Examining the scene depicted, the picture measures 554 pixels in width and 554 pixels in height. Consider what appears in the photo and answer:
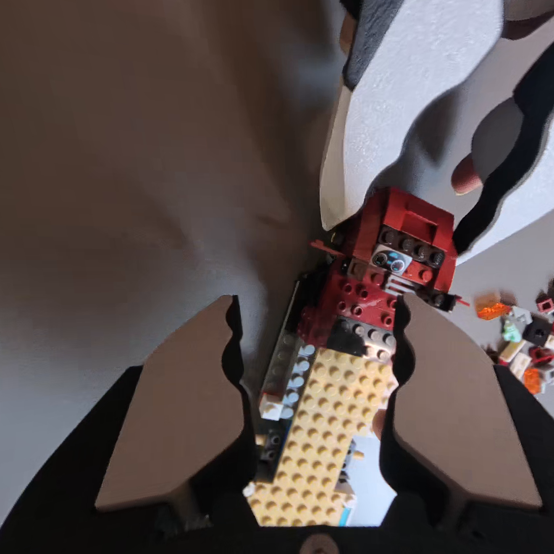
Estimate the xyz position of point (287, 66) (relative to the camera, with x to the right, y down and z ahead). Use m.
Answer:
(0.006, -0.089, 0.159)

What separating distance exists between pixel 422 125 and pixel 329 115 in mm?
48

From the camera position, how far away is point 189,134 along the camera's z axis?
156mm

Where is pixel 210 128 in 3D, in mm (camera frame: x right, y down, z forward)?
(-26, -61, 157)

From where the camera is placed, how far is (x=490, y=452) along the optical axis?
0.194ft

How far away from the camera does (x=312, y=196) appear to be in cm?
16.6

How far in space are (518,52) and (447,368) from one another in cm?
18.4

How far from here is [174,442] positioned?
7.0 cm

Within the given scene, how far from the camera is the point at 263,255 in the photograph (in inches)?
6.48

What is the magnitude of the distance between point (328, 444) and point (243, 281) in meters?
0.089

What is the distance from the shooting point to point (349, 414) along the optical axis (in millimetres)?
155

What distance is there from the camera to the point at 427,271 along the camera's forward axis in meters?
0.138

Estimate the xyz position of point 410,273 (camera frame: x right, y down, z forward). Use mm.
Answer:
(56, -1, 136)

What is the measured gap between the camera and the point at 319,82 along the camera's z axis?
162 mm

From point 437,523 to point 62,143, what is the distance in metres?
0.175

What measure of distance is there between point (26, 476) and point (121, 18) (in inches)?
7.61

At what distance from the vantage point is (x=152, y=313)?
160mm
